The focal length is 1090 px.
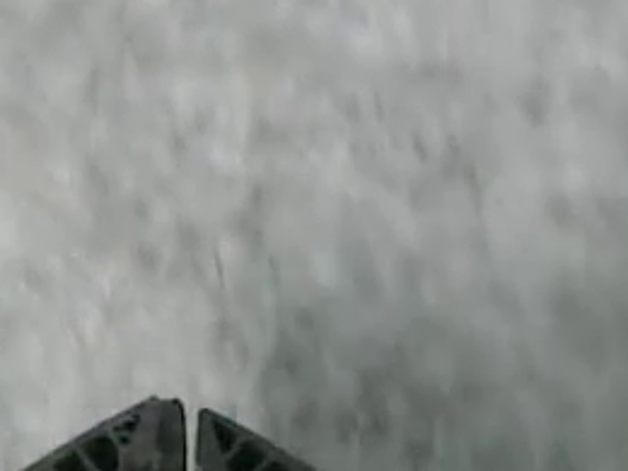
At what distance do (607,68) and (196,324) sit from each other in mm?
67

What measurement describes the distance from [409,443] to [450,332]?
16 millimetres

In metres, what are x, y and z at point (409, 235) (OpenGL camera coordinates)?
(0.013, 0.000, -0.149)

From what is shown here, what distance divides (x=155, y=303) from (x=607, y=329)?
0.198 ft

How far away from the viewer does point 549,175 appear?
150 mm

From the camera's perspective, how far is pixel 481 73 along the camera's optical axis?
15.4 centimetres

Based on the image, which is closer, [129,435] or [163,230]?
[129,435]

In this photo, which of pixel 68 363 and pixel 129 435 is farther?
pixel 68 363

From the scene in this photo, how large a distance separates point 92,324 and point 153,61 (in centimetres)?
3.9

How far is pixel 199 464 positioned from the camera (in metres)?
0.123

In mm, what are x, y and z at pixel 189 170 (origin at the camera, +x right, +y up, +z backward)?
(-18, 9, -153)

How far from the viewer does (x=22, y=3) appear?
15.9cm

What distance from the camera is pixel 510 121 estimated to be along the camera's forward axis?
0.152 m

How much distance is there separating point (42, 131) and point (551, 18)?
74 millimetres

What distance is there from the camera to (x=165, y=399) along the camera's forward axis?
145mm

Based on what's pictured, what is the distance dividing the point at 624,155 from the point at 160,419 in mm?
72

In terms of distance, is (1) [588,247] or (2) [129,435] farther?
(1) [588,247]

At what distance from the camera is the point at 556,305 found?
0.146m

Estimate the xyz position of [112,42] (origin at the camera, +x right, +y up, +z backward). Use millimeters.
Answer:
(-29, 28, -157)

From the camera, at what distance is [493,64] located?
0.154m

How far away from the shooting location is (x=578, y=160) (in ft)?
0.493
